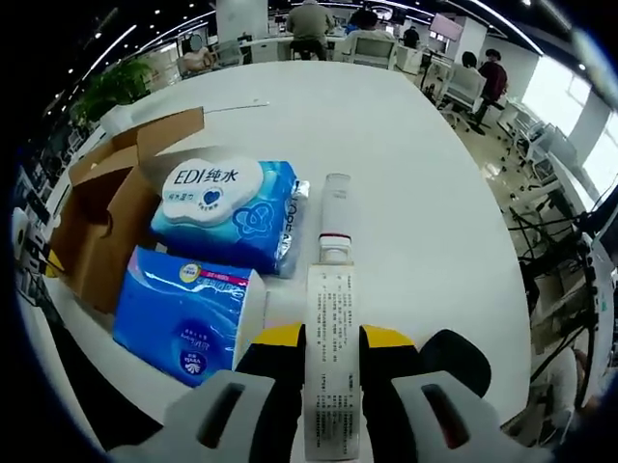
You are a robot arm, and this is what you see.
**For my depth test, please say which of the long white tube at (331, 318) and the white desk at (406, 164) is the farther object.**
the white desk

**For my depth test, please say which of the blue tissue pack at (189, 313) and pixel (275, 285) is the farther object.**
pixel (275, 285)

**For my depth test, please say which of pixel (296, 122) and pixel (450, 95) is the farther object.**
pixel (450, 95)

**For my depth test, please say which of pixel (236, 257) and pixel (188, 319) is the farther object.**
pixel (236, 257)

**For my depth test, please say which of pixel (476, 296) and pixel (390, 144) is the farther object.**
pixel (390, 144)

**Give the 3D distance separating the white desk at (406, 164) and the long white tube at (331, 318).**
0.262 m

